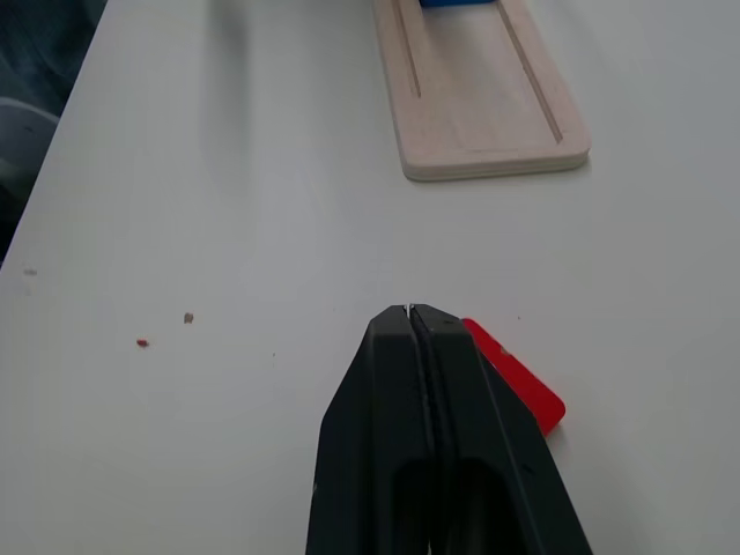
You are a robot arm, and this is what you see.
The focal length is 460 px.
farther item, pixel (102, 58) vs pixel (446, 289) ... Pixel (102, 58).
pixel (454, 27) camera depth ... 7.5 inches.
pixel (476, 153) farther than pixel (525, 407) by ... 3.5 inches.
